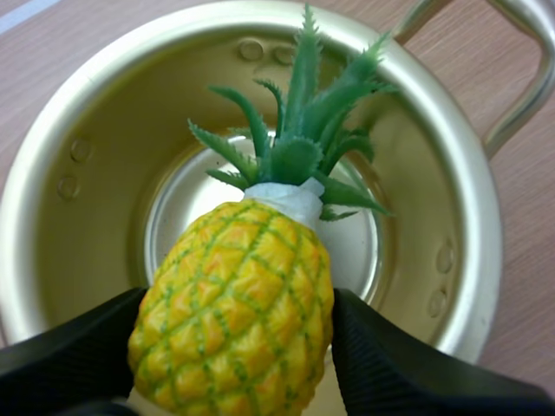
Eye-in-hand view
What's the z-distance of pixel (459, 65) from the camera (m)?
Roughly 0.185 m
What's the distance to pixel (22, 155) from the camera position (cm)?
Roughly 11.9 cm
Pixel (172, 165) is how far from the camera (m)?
Roughly 0.182 m
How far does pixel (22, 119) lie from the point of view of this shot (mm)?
Roughly 201 mm
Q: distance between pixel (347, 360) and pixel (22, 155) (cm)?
Roughly 13.0 cm
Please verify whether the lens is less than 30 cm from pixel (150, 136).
Yes
